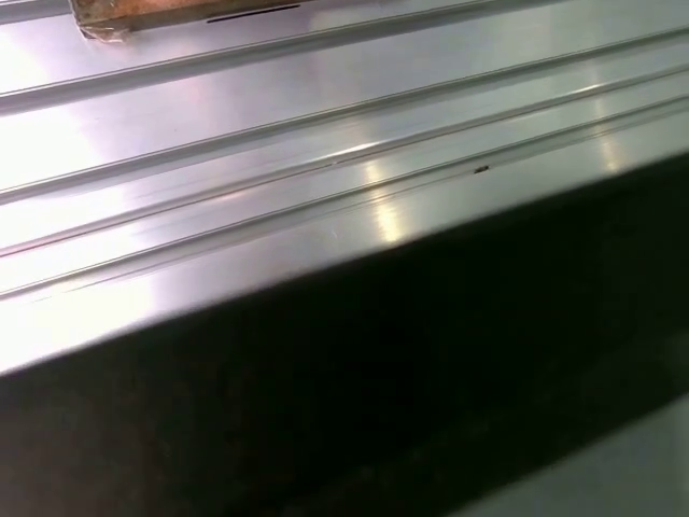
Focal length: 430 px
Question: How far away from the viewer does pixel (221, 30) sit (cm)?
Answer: 19.5 centimetres

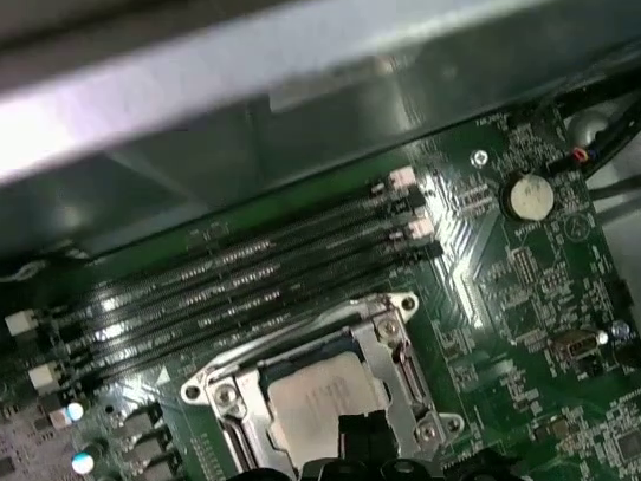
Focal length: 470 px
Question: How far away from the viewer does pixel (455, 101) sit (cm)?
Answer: 15.1 centimetres

